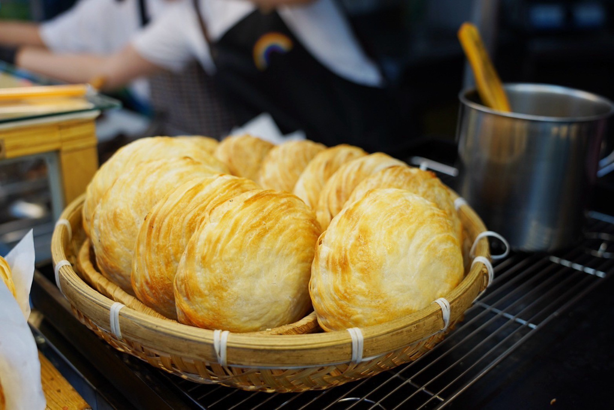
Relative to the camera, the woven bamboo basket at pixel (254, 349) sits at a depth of 49.6 centimetres.
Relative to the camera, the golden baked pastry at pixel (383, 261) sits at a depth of 52.9 centimetres.
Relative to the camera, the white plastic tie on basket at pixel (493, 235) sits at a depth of 62.8 centimetres.
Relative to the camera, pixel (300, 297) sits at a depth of 56.3 centimetres.
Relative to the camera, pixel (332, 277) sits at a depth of 53.3 centimetres.
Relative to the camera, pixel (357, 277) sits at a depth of 52.8 centimetres.
